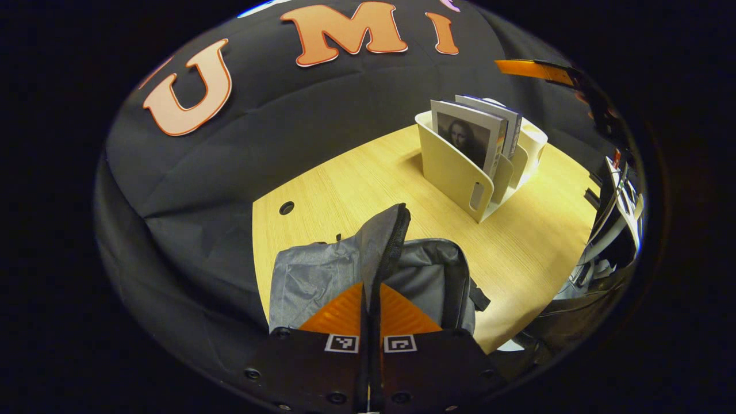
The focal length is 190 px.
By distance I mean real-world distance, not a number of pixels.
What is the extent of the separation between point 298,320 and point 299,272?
124 millimetres

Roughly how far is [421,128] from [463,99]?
0.144m

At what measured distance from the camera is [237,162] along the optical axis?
0.492 metres

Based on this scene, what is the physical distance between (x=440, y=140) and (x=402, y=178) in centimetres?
20.6

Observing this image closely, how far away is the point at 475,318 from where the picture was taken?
22.0 cm

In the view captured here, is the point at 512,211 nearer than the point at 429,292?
No

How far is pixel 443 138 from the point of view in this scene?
329mm

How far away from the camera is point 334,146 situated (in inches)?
25.25

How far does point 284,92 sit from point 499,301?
78.3cm

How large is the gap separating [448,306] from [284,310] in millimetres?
321

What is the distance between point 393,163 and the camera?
58.1cm

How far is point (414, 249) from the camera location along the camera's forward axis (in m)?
0.317

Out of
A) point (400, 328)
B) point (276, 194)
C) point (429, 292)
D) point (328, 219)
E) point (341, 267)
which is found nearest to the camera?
point (400, 328)

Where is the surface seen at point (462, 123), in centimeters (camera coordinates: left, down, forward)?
(-18.2, -19.1, 28.4)

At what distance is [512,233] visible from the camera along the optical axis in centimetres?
32.9

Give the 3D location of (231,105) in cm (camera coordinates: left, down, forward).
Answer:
(39.2, -34.4, 33.2)

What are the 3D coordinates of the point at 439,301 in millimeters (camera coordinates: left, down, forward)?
(-122, 175, 261)

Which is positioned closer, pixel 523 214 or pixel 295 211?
pixel 523 214

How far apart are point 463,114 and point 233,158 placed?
66.1cm

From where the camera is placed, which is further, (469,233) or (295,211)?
(295,211)

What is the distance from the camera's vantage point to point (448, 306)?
24.3 cm

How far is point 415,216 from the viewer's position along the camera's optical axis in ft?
1.407

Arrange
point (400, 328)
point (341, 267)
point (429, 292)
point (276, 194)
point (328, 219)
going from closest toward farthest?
point (400, 328), point (429, 292), point (341, 267), point (328, 219), point (276, 194)
